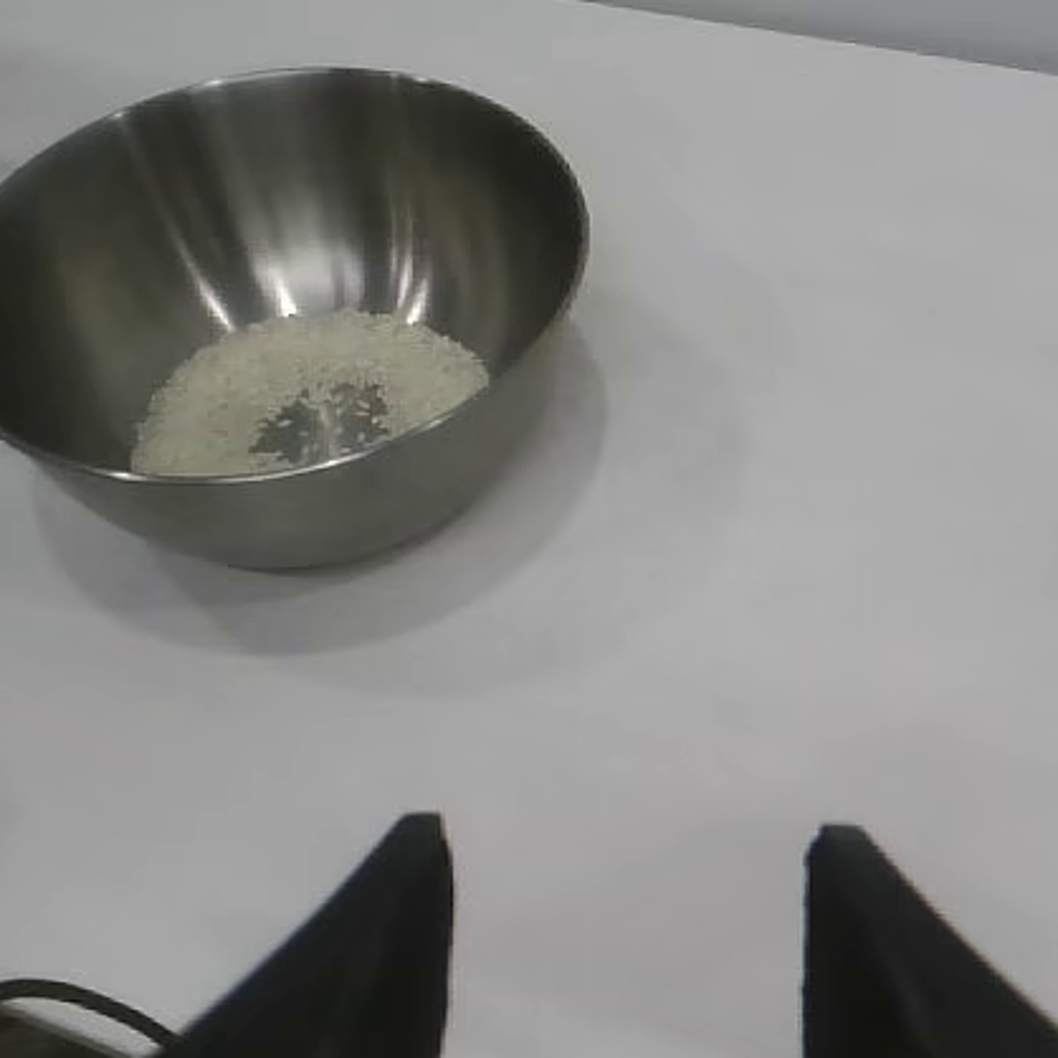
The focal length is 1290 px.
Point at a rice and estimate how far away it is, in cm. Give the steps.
Pixel: (307, 398)
Opposite edges: (137, 423), (477, 355)
Size in pixels = sqrt((477 - 137)^2 + (423 - 355)^2) = 347 px
Actual size ≈ 9.5 cm
Depth = focal length * actual size / size in pixels = 1290 * 9.5 / 347 = 35.3 cm
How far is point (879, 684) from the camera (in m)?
0.307
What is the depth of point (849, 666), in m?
0.310
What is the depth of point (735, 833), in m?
0.283
